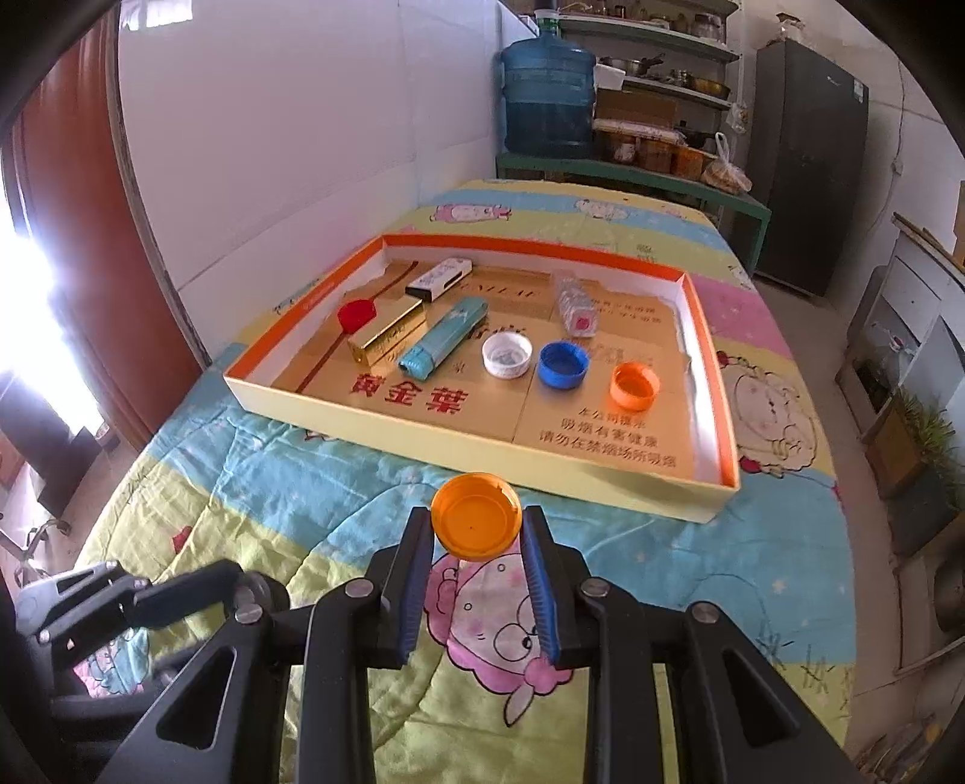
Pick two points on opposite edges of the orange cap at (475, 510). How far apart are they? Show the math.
True size ≈ 3.0 cm
Opposite edges: (469, 472), (484, 561)
Size in pixels = √((484 − 469)² + (561 − 472)²) = 90 px
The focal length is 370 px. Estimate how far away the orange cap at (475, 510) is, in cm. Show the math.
Depth = focal length × true size / size in pixels = 370 × 3.0 / 90 = 12.3 cm
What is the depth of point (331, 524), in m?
0.171
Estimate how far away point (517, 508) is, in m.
0.118
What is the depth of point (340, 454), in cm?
19.6
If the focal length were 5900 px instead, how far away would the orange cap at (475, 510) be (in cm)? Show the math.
Depth = focal length × true size / size in pixels = 5900 × 3.0 / 90 = 196.7 cm
